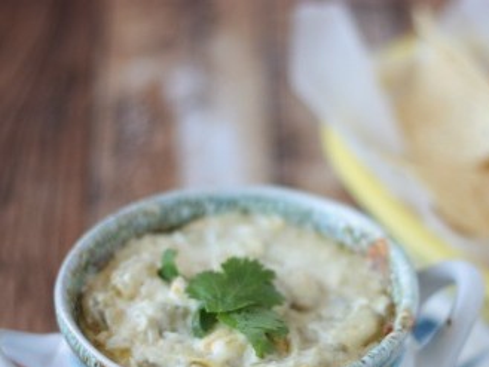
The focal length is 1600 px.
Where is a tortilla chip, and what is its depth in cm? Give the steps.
Position in the image: (446, 103)
Edges: (410, 52), (488, 161)
Span in the image = sqrt((488 - 410)^2 + (161 - 52)^2) = 134 px
Real span: about 5.5 cm
Distance from the camera = focal length * real span / span in the image = 1600 * 5.5 / 134 = 65.7 cm
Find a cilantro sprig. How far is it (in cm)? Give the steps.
Position in the image: (234, 300)
Edges: (162, 259), (287, 330)
Span in the image = sqrt((287 - 162)^2 + (330 - 259)^2) = 144 px
Real span: about 4.0 cm
Distance from the camera = focal length * real span / span in the image = 1600 * 4.0 / 144 = 44.4 cm
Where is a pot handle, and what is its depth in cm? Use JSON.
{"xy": [451, 327], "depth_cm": 47.5}
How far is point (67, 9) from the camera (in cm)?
81.2
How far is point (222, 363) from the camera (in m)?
0.427
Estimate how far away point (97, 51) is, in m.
0.778
